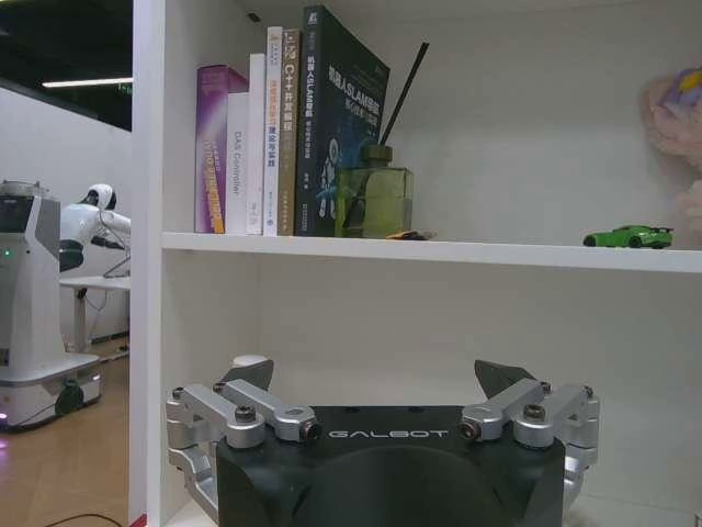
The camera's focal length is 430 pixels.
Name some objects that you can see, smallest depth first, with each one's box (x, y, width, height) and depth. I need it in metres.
- green toy car: [584, 225, 89, 24], 0.420 m
- brown book: [278, 30, 23, 206], 0.487 m
- white book: [263, 26, 20, 210], 0.491 m
- white book: [246, 54, 21, 181], 0.504 m
- white book: [225, 92, 24, 143], 0.515 m
- pink plush toy: [642, 68, 60, 164], 0.518 m
- purple book: [194, 65, 54, 169], 0.522 m
- black book: [295, 5, 94, 231], 0.535 m
- green glass bottle: [336, 145, 78, 93], 0.535 m
- white robot: [0, 181, 107, 247], 2.338 m
- white robot: [59, 183, 72, 89], 2.736 m
- white table: [59, 276, 72, 76], 3.090 m

